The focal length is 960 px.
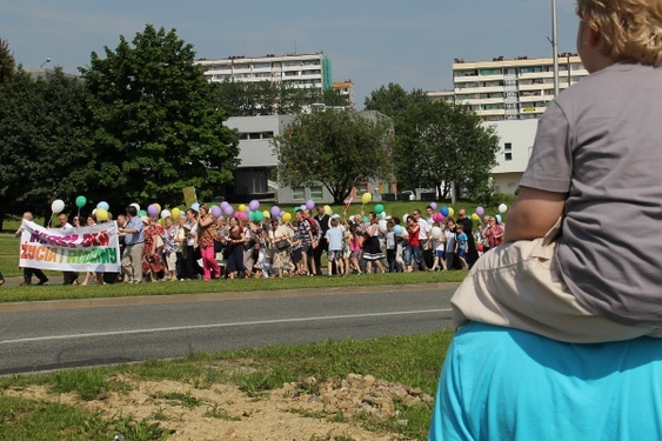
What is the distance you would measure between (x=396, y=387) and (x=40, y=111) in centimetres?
6440

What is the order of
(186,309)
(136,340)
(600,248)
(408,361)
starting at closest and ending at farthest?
(600,248)
(408,361)
(136,340)
(186,309)

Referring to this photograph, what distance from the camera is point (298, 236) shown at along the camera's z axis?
25.5 metres

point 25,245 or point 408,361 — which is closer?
point 408,361

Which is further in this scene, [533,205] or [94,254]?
[94,254]

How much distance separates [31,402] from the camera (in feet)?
22.4

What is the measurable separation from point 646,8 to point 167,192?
63.8 metres

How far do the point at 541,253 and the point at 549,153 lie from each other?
0.71ft

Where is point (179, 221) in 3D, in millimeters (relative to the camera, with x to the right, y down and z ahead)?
(-3790, 29, 24074)

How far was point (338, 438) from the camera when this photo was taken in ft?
18.8

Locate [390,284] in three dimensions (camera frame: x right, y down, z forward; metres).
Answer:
(1.24, 1.32, 19.81)

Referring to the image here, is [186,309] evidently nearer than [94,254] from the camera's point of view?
Yes

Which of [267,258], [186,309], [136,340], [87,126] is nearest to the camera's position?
[136,340]

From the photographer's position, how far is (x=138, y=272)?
22.3 meters

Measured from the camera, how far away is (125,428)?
19.4 ft

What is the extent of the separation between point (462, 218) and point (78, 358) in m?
17.9

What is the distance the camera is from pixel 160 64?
216 ft

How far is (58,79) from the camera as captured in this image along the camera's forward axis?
228 ft

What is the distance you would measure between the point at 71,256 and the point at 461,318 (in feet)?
68.8

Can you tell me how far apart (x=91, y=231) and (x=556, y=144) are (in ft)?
68.8

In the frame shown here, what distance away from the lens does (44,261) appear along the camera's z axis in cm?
2208

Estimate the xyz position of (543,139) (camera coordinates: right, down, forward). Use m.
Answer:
(0.46, -0.18, 2.05)

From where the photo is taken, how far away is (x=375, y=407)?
654 centimetres
